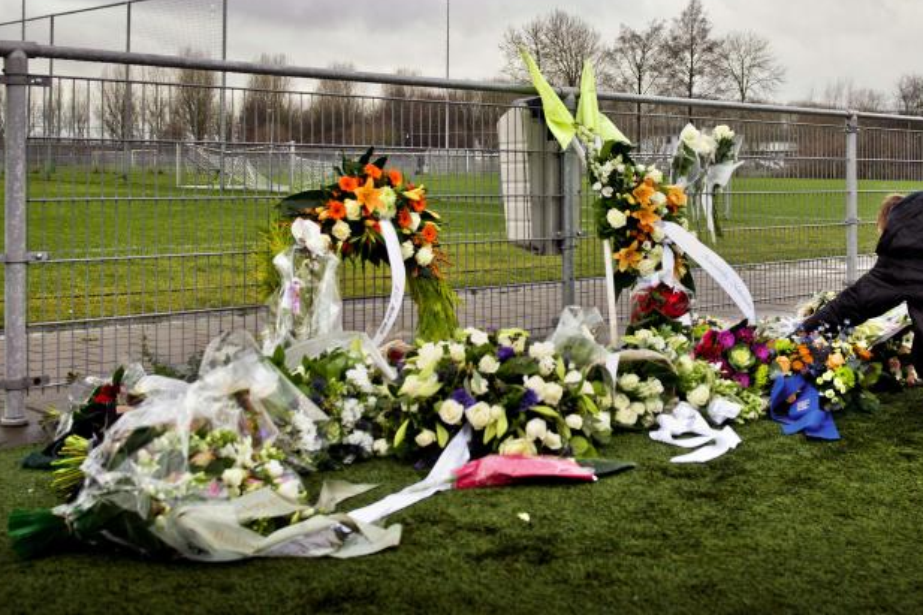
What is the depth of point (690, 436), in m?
4.23
